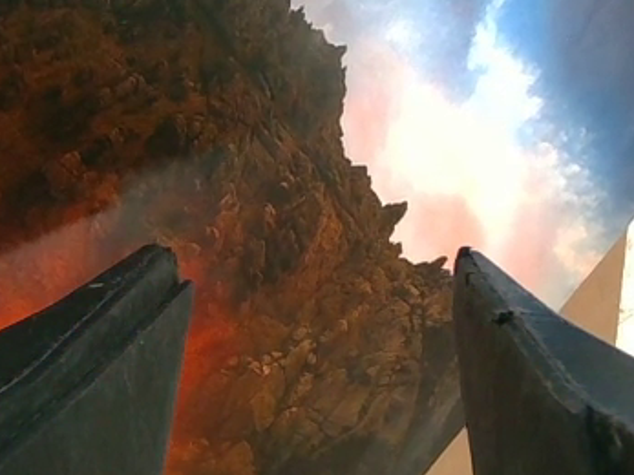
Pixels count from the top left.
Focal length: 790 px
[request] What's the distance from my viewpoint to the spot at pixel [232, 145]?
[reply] 18 cm
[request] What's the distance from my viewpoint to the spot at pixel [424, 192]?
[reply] 21 cm
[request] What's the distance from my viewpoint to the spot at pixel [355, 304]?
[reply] 22 cm
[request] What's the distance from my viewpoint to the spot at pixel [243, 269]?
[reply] 19 cm
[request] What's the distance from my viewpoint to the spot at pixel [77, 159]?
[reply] 16 cm
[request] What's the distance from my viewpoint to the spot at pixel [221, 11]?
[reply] 16 cm
